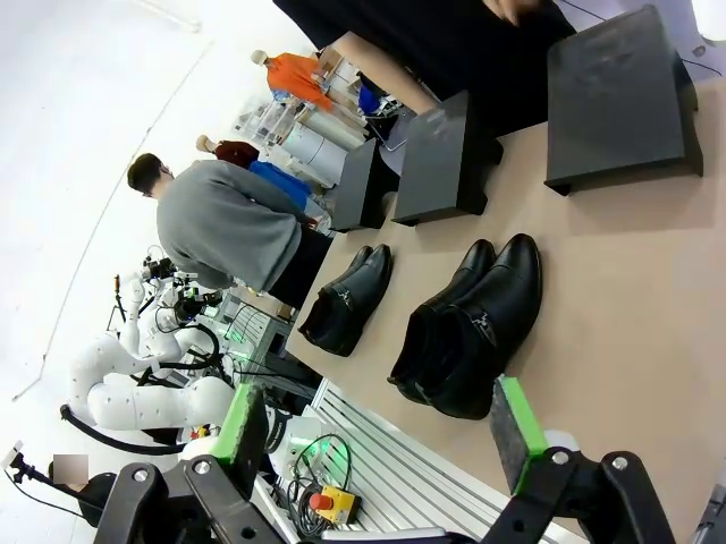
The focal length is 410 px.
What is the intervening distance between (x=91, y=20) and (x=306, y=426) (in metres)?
5.389

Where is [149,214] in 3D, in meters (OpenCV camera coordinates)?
(-2.404, -0.732, 4.136)

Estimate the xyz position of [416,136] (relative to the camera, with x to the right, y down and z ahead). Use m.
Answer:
(0.115, -0.314, 0.858)

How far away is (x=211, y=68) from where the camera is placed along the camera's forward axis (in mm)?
4425

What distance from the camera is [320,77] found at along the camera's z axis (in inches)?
144.03

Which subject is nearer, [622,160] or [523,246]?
[622,160]

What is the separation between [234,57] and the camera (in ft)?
15.029

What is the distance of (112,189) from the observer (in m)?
3.881

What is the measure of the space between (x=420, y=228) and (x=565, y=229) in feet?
1.302

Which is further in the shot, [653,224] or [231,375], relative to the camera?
[231,375]

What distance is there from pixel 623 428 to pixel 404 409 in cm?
37.8

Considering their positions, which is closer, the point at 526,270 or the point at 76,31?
the point at 526,270

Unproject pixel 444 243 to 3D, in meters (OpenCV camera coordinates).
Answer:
(0.155, -0.072, 0.786)

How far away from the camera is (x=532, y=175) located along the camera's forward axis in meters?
0.643

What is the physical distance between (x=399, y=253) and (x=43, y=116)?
4.742 meters

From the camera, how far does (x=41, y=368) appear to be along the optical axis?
135.76 inches

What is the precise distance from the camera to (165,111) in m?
4.155

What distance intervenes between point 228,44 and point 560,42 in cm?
536.7

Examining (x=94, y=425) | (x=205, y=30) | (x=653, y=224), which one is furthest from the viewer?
(x=205, y=30)

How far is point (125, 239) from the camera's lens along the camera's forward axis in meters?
4.001

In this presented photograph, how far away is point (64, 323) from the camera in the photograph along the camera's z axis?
3631mm

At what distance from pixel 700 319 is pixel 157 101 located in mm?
5142

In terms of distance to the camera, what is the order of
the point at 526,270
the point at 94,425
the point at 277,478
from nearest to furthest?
the point at 526,270 → the point at 94,425 → the point at 277,478
